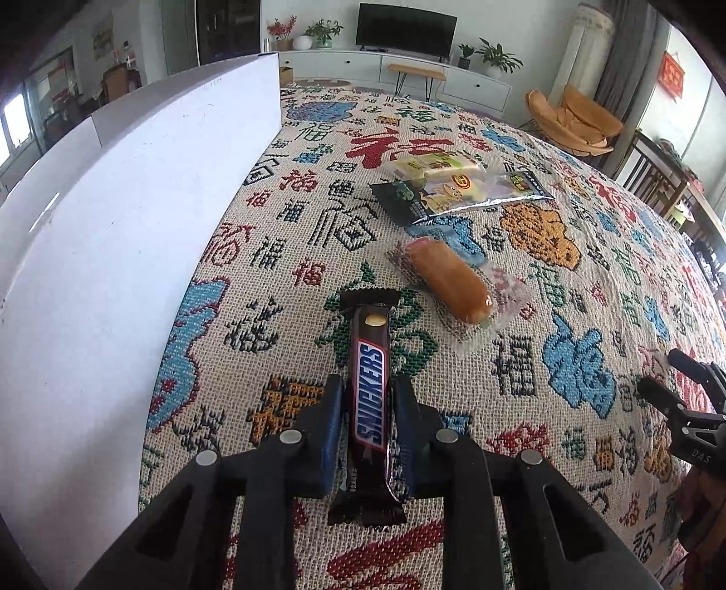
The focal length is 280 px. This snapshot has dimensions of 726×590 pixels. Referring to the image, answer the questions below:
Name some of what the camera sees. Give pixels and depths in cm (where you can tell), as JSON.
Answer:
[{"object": "dark-and-clear snack bag", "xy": [458, 193]}, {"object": "tall white box wall", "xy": [114, 254]}, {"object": "pale green packet", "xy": [436, 164], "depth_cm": 21.4}, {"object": "wrapped orange bread roll", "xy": [449, 282], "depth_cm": 14.7}]

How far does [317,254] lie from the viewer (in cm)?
16.8

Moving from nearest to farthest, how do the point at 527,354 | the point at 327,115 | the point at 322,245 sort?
the point at 527,354 < the point at 322,245 < the point at 327,115

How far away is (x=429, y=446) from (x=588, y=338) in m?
0.17

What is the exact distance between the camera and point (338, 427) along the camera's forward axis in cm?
9.0

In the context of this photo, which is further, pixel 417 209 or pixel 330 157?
pixel 330 157

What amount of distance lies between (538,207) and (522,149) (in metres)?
0.17

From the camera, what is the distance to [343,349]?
0.14m

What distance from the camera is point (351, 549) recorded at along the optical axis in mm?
88

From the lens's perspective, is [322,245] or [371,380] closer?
[371,380]

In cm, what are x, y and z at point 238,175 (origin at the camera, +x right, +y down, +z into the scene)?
(-10.5, -11.2, 19.2)

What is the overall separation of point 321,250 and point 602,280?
247 millimetres

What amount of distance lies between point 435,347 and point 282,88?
1.755ft

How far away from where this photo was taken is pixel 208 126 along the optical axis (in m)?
0.12

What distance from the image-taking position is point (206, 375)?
12.1cm

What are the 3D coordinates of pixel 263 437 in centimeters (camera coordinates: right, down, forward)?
(-4.7, 5.6, 11.0)

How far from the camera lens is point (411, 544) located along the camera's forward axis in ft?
0.29

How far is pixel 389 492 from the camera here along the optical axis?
85 mm
